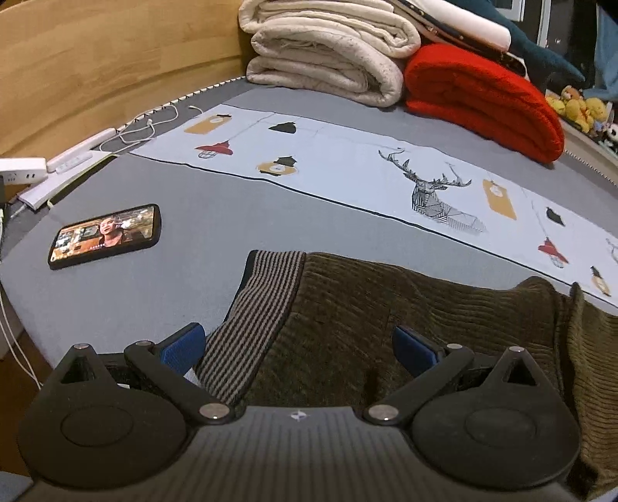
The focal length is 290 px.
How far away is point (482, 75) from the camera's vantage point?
55.9 centimetres

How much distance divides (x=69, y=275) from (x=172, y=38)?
0.702 metres

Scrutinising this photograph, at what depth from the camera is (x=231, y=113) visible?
616mm

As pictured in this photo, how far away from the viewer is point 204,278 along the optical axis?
0.267m

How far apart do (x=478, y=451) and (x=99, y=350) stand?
0.270 meters

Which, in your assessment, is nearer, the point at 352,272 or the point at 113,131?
the point at 352,272

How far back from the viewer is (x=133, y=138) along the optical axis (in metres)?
0.504

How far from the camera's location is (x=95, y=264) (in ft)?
0.879

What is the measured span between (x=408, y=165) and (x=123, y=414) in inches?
20.72

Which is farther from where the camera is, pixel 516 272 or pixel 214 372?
pixel 516 272

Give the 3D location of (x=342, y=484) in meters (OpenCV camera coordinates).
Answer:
(0.007, 0.040, 0.038)

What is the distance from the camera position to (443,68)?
0.605 m

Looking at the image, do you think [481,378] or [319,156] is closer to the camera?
[481,378]

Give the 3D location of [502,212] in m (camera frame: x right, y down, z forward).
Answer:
(0.346, -0.078, 0.399)

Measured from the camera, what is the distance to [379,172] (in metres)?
0.441

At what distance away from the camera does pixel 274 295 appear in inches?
7.35

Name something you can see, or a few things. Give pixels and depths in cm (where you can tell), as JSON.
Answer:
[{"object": "printed pale cloth strip", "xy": [386, 174], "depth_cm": 44.0}, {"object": "phone", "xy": [106, 236], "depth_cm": 28.9}, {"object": "power strip", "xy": [23, 170]}, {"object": "striped ribbed waistband", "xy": [263, 309], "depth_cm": 17.7}]

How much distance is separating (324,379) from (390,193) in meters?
0.315
